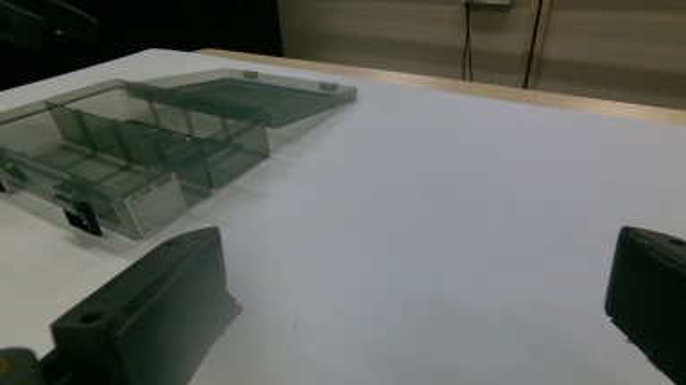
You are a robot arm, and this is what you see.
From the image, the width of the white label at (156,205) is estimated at 1.3 in.
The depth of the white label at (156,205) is 9.5 in.
